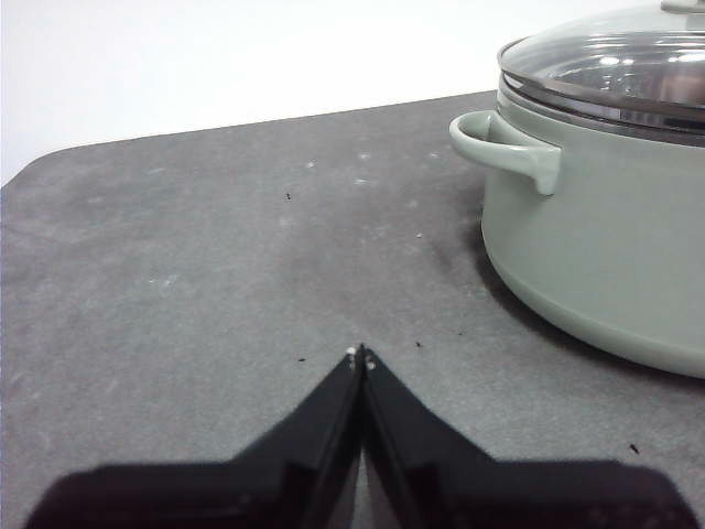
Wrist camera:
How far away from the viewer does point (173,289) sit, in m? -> 0.38 metres
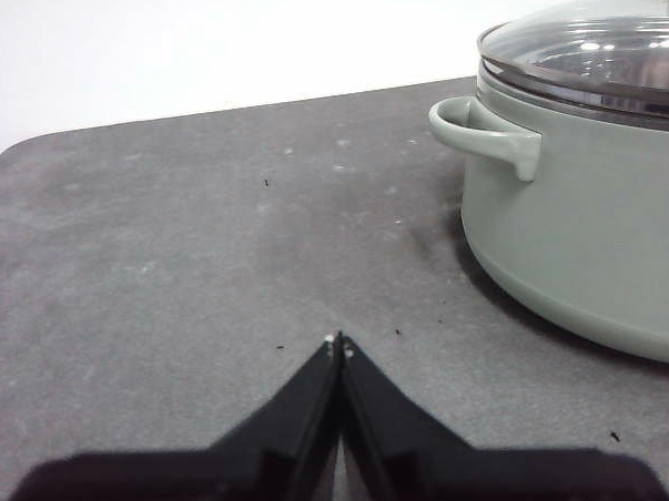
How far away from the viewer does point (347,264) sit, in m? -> 0.37 metres
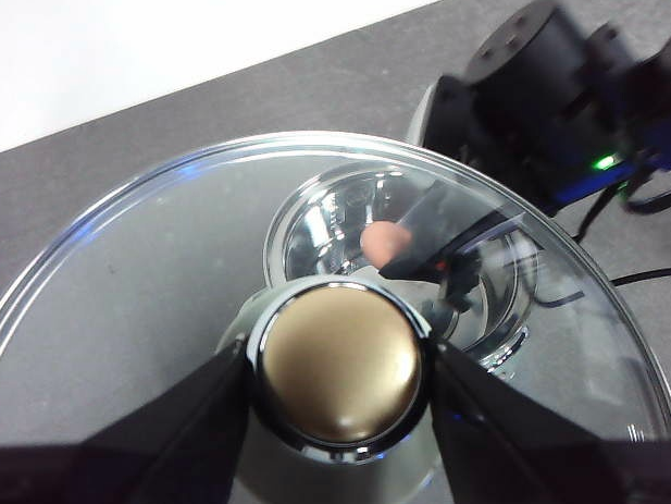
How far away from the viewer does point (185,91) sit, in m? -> 0.80 metres
